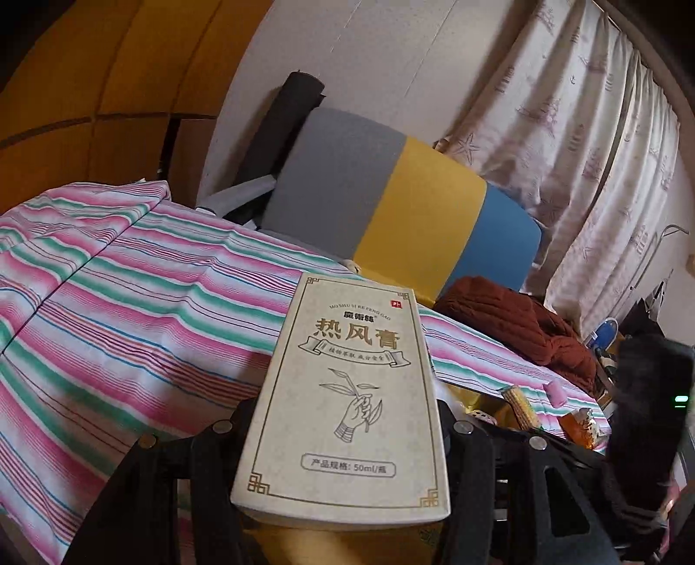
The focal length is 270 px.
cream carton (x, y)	column 347, row 391
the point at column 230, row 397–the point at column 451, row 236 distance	944 millimetres
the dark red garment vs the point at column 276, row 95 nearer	the dark red garment
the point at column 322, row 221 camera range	926 millimetres
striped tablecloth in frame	yes
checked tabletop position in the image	not in the image
